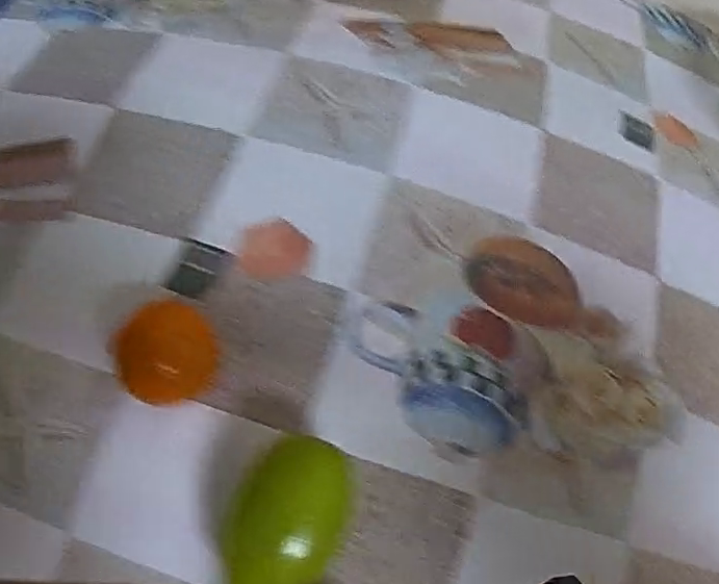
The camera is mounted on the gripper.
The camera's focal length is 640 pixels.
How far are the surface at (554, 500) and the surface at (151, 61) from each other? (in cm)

approx 27.7 cm

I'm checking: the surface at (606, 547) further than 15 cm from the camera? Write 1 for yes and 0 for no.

1

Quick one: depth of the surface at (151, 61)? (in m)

0.305 m from the camera.

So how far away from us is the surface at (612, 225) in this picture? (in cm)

Maybe 28.9 cm.

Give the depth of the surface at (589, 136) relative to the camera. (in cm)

I'd say 31.7 cm.

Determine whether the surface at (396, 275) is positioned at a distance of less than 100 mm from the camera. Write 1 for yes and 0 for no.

0

